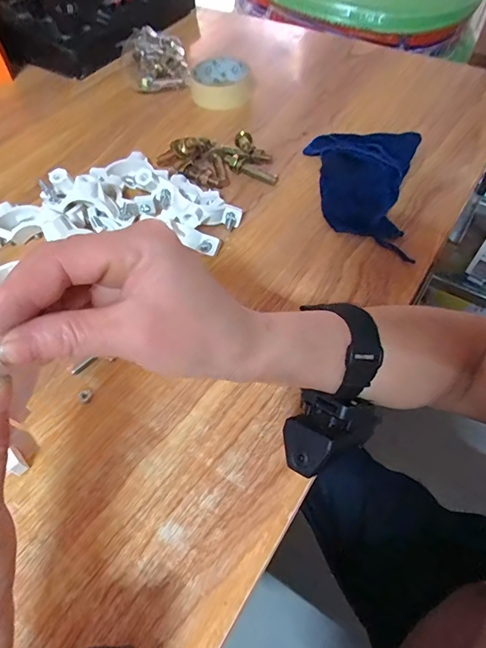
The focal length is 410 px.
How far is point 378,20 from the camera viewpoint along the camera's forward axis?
758mm

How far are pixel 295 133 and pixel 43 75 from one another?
42.6 centimetres

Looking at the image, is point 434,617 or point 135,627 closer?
point 135,627

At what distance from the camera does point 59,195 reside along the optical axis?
420 mm

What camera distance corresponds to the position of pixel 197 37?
0.797 m

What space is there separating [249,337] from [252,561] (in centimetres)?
15.5

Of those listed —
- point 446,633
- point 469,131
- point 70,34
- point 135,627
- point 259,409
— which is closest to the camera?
point 135,627

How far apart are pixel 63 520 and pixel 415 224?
1.333ft

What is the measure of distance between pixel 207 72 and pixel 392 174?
338 millimetres

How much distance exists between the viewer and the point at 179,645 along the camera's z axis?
23.3 centimetres

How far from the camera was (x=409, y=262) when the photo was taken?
0.389 metres

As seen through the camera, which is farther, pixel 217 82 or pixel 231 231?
pixel 217 82

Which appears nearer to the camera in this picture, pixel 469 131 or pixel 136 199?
pixel 136 199

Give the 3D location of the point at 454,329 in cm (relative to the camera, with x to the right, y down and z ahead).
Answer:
(14.8, 0.4, 28.9)

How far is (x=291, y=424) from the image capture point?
24.7 centimetres

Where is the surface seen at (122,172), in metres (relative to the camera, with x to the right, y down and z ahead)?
(-0.136, -0.170, 0.460)

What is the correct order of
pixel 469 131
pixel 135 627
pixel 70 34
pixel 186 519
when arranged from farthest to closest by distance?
pixel 70 34 → pixel 469 131 → pixel 186 519 → pixel 135 627

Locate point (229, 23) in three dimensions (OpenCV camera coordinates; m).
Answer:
(-0.025, -0.544, 0.744)

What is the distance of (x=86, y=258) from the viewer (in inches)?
6.50

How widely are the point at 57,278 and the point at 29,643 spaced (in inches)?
8.61

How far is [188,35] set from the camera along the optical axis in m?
0.800

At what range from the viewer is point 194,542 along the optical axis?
26.3cm

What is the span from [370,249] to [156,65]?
1.386ft
